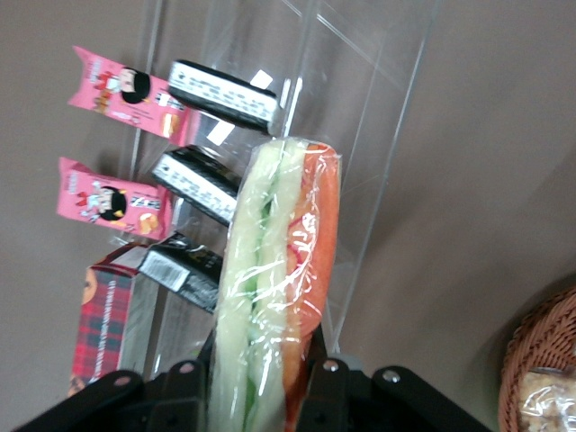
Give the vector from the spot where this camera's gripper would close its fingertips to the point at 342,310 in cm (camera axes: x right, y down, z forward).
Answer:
(6.9, 5.8, 25.4)

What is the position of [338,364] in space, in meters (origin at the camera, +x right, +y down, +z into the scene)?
(0.015, 0.046, 0.108)

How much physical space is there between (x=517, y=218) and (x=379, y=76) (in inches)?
8.59

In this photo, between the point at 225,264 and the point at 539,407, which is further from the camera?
the point at 539,407

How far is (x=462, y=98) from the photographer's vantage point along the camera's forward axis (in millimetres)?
360

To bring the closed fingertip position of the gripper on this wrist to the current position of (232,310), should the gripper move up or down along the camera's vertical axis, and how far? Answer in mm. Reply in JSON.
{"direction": "up", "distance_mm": 21}

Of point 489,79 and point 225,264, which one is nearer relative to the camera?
point 225,264

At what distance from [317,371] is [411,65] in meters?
0.34

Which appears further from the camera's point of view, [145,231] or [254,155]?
[145,231]

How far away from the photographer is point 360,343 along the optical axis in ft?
1.36

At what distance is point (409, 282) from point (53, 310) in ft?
1.42

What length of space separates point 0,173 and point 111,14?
219mm

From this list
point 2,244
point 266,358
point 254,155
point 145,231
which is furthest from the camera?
point 2,244

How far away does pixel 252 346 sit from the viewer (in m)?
0.12

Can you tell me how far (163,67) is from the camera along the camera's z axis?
365mm

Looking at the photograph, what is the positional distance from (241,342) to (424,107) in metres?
0.33

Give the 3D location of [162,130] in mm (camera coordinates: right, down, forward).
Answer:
(-118, -78, 315)

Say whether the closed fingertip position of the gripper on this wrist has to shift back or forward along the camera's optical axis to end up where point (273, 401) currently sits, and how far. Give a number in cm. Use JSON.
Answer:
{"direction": "back", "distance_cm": 4.3}

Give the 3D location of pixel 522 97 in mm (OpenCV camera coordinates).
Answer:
(240, -124, 358)

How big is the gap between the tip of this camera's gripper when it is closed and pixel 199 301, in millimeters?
122

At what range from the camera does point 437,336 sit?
411 millimetres

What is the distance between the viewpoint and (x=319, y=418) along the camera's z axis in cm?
7.8

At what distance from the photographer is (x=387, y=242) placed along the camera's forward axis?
392 mm

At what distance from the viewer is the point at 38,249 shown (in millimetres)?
408

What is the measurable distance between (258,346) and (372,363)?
349 mm

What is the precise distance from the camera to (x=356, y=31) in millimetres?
352

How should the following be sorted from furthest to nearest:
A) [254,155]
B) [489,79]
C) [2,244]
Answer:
[2,244]
[489,79]
[254,155]
